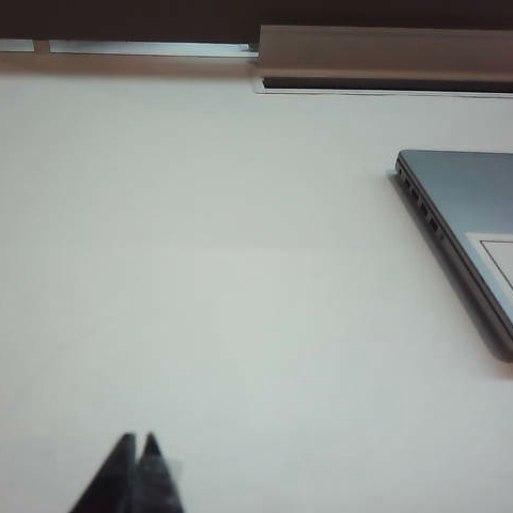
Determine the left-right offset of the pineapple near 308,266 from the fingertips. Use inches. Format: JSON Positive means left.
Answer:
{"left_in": null}
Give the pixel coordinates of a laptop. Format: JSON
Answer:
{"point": [477, 215]}
